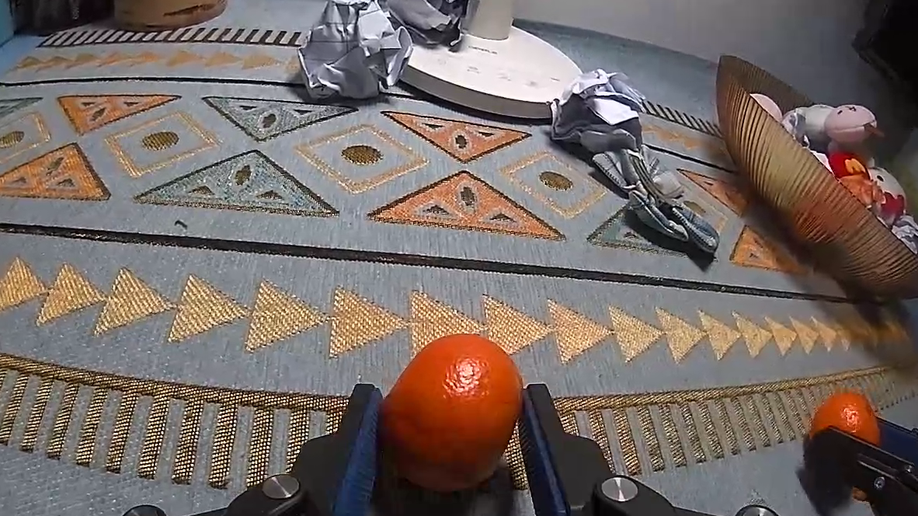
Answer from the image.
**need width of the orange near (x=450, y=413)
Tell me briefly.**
Probably around 3.0 cm.

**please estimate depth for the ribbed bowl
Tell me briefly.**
21.2 cm or so.

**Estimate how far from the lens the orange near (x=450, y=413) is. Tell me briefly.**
Its depth is about 10.1 cm.

